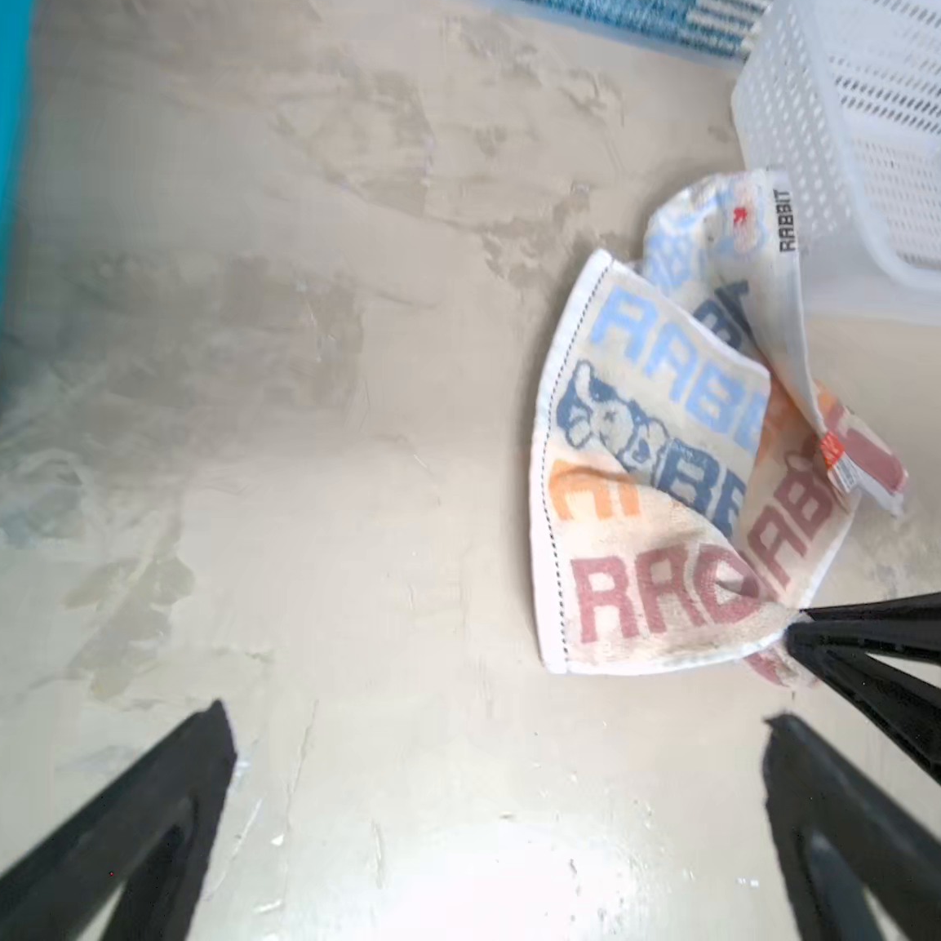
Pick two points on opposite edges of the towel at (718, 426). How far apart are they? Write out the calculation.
Real size ≈ 30.4 cm
Edge pixels: (710, 663), (728, 176)
Size in the image = √((728 − 710)² + (663 − 176)²) = 487 px
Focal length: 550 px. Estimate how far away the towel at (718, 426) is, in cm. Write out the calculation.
Depth = focal length × real size / size in the image = 550 × 30.4 / 487 = 34.3 cm
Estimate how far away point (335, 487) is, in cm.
28.4
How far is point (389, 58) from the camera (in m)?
0.371
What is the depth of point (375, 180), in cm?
34.1
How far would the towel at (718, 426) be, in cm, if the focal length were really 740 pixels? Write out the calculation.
Depth = focal length × real size / size in the image = 740 × 30.4 / 487 = 46.2 cm
